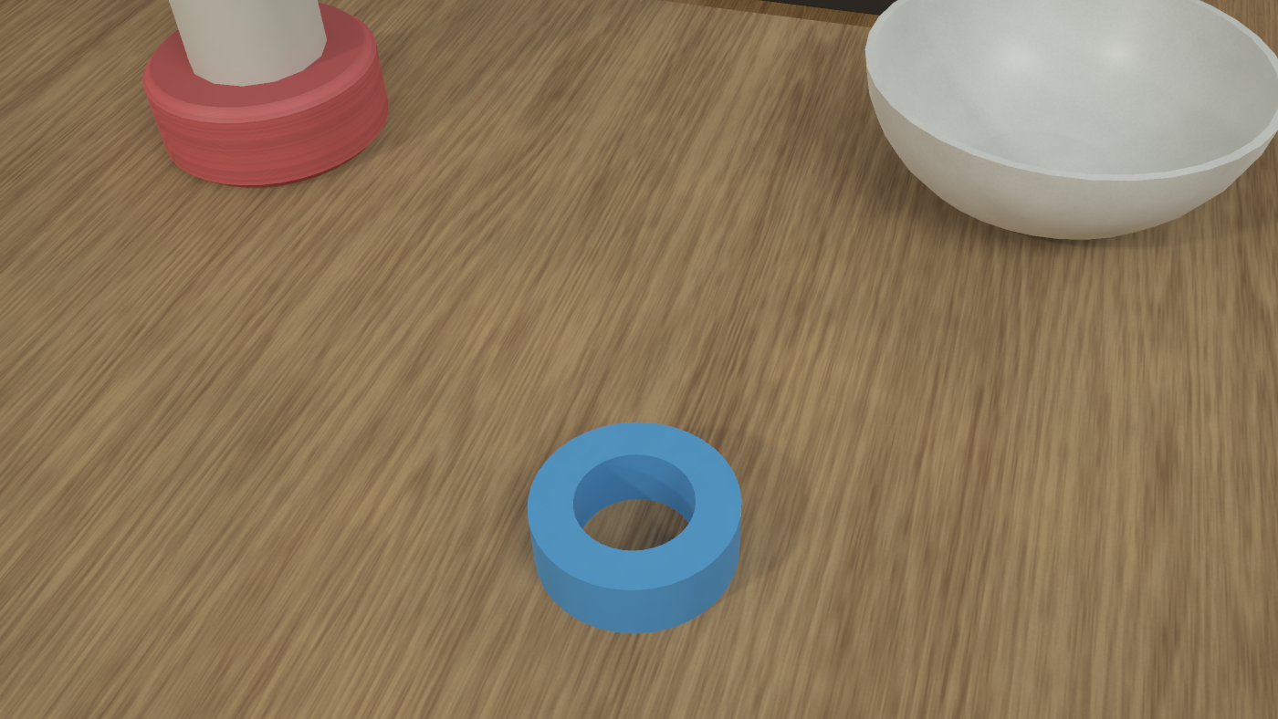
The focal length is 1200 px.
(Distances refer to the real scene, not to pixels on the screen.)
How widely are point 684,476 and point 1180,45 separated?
26.3 cm

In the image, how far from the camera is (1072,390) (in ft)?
1.188

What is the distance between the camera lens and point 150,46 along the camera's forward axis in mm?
529

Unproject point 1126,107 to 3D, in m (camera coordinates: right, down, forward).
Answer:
(0.183, -0.094, 0.449)

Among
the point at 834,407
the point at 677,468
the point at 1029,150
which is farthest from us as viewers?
the point at 1029,150

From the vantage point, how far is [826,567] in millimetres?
318

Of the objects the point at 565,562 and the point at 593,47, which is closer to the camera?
the point at 565,562

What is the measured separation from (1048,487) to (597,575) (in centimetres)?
13.2

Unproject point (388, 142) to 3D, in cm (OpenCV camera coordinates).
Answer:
(-9.8, -8.5, 46.9)

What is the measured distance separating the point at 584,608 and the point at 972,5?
285mm

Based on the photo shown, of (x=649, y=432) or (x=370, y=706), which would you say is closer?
(x=370, y=706)

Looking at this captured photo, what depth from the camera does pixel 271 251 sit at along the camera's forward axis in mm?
422

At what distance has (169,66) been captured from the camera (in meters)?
0.448

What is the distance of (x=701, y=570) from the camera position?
0.296 metres

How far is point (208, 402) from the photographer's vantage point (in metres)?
0.370

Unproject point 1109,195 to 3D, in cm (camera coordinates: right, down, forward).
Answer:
(14.1, -4.9, 36.0)

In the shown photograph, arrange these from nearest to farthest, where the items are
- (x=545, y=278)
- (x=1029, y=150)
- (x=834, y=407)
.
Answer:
1. (x=834, y=407)
2. (x=545, y=278)
3. (x=1029, y=150)

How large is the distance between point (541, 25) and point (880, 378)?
0.253 metres

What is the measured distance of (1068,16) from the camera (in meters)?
0.456

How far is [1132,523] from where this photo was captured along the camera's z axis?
1.069ft

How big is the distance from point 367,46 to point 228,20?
5.5cm

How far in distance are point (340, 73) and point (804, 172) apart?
17.5 centimetres

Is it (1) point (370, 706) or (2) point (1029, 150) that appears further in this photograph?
(2) point (1029, 150)
